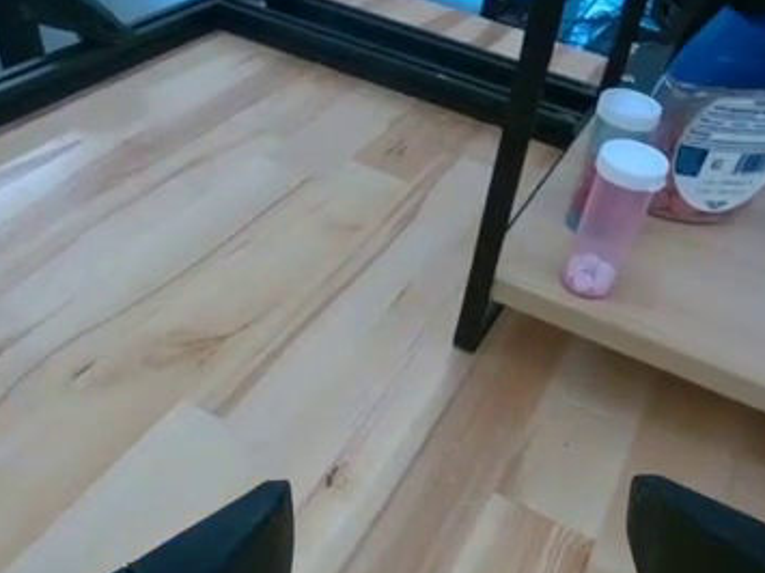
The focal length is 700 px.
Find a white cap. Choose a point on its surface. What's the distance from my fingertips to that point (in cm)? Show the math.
Where the fingertips would meet: at (462, 510), depth ≈ 11.0 cm
White cap: at (632, 164), depth ≈ 25.9 cm
Forward = object depth - fingertip depth = 25.9 - 11.0 = 14.9 cm
Right of the fingertips ≈ 7.7 cm
Down from the fingertips ≈ -10.2 cm
Distance = √(forward² + right² + down²) = √(14.9² + 7.7² + (-10.2)²) = 19.6 cm
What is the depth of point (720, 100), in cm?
30.4
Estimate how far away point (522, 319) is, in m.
0.355
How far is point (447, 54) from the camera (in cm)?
53.4
